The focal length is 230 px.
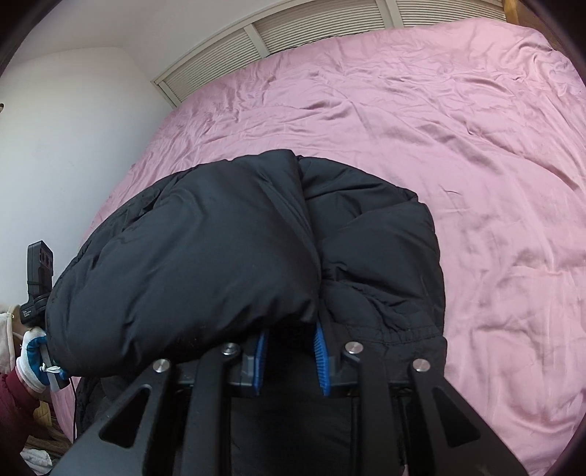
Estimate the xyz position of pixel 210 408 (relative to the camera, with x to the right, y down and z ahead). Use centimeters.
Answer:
(-2.2, 4.4, 4.6)

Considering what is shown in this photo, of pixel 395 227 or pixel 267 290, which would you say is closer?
pixel 267 290

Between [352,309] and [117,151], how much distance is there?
1441mm

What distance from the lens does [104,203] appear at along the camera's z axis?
69.8 cm

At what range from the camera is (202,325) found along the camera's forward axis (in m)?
0.078

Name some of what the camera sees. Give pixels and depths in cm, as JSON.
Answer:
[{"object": "pink sheet", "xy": [457, 146], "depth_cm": 20.5}]

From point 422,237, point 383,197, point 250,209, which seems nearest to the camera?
point 250,209

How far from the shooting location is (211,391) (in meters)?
0.052

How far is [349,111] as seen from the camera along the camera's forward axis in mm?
320

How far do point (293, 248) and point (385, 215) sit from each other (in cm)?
10.0

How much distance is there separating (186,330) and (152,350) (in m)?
0.021

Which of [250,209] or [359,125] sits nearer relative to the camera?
[250,209]

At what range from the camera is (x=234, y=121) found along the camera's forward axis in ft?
1.631

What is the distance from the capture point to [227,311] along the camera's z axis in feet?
0.268

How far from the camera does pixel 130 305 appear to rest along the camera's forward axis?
0.077 meters

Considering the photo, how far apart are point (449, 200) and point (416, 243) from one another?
0.096 metres

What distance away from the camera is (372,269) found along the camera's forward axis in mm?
147

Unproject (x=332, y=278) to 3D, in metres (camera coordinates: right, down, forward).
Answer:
(0.030, 0.023, 0.157)
